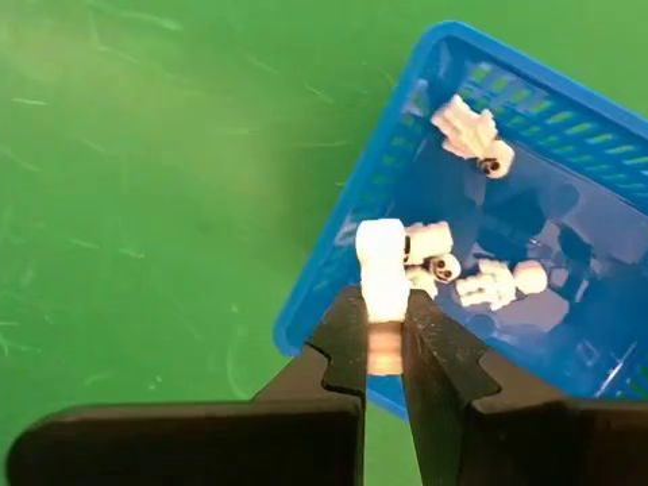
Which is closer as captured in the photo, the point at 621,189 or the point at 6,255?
the point at 621,189

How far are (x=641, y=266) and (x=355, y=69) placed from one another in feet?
0.460

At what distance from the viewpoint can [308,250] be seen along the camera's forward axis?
0.196 meters

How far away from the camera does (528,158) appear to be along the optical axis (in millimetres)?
166

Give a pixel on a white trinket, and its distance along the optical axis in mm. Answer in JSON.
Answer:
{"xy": [381, 259], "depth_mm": 103}

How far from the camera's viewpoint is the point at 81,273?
0.220 metres

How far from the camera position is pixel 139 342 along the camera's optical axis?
223mm

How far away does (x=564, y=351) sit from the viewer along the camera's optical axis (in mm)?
180

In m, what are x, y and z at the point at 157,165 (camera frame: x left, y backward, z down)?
(0.074, -0.201, -0.035)

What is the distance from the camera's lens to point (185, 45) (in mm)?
187

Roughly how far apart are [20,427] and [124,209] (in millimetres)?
142

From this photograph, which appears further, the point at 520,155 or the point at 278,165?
the point at 278,165

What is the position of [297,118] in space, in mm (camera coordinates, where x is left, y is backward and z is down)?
(11, -185, -52)

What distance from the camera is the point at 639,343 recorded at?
17.3cm

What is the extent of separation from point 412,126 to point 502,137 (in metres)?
0.044

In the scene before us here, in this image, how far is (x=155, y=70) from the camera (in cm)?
19.1

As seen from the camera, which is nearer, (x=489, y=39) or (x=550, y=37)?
(x=489, y=39)

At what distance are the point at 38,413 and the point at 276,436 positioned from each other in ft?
0.880
